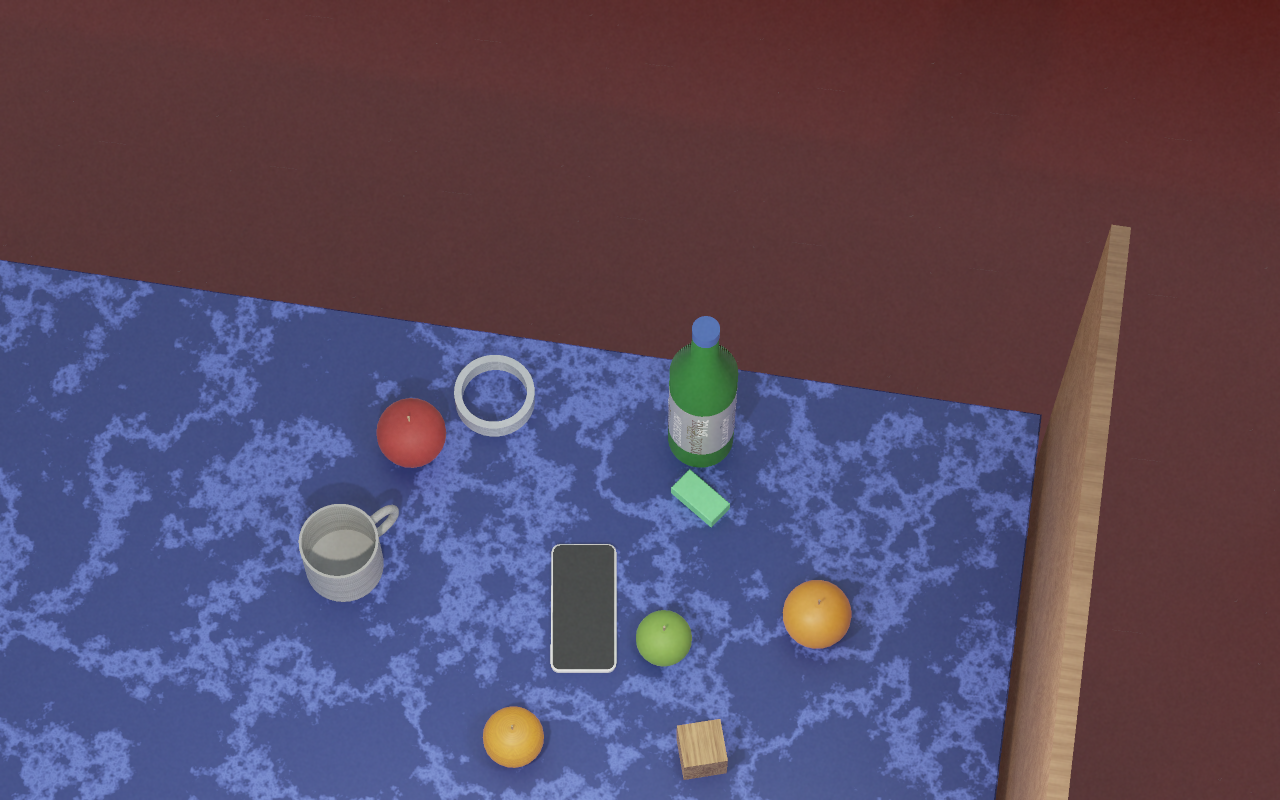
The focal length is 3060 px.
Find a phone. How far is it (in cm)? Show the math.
Location: (583, 608)
Opposite edges: (583, 544), (583, 672)
Apparent size = 672 - 544 = 128 px
Real size ≈ 15.0 cm
Depth = focal length * real size / apparent size = 3060 * 15.0 / 128 = 358.6 cm
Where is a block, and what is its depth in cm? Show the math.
Location: (701, 749)
Opposite edges: (697, 722), (706, 775)
Apparent size = sqrt((706 - 697)^2 + (775 - 722)^2) = 54 px
Real size ≈ 5.9 cm
Depth = focal length * real size / apparent size = 3060 * 5.9 / 54 = 334.3 cm
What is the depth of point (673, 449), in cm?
351.9
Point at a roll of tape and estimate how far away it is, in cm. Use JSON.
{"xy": [487, 366], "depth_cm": 356.1}
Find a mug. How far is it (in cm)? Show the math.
Location: (344, 550)
Opposite edges: (347, 601), (349, 505)
Apparent size = sqrt((349 - 347)^2 + (601 - 505)^2) = 96 px
Real size ≈ 10.8 cm
Depth = focal length * real size / apparent size = 3060 * 10.8 / 96 = 344.2 cm
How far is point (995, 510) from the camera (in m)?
3.504
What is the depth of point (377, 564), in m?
3.429
